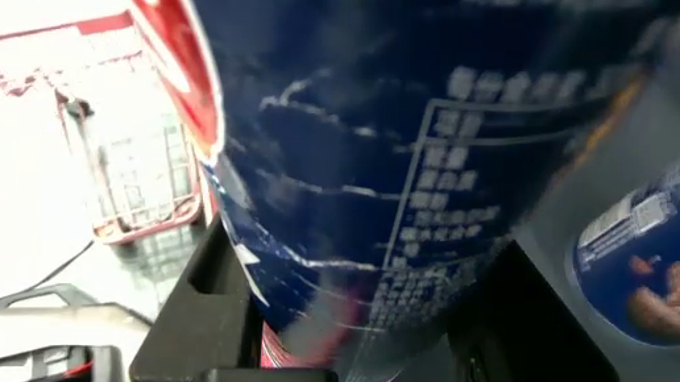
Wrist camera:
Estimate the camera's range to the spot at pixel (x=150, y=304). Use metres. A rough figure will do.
1.06 m from the camera.

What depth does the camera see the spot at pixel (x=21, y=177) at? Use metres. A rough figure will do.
Close to 1.15 m.

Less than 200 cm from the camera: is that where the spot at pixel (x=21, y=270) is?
yes

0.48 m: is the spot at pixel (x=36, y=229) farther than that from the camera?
yes

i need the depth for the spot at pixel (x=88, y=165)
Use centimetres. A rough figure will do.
Close to 118 cm.

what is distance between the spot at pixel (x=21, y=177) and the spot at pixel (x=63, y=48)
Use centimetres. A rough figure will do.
I'd say 75 cm.

